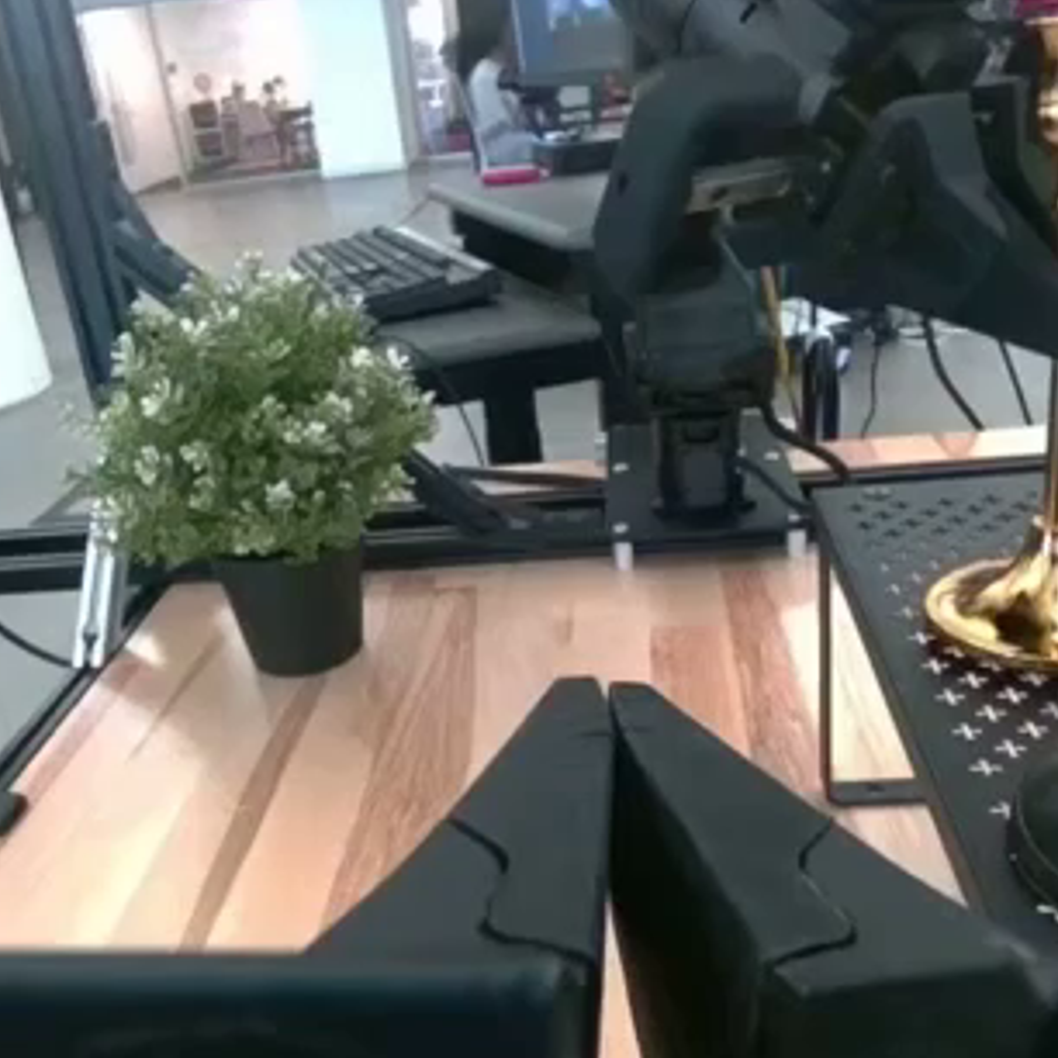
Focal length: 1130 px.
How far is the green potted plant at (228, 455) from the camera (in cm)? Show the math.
Real span ≈ 14.2 cm
Edge pixels: (102, 413), (377, 505)
Apparent span = √((377 − 102)² + (505 − 413)²) = 290 px
Distance from the camera = focal length × real span / apparent span = 1130 × 14.2 / 290 = 55.3 cm
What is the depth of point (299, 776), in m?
0.546
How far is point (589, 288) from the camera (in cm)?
104.6
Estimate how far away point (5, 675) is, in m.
2.428
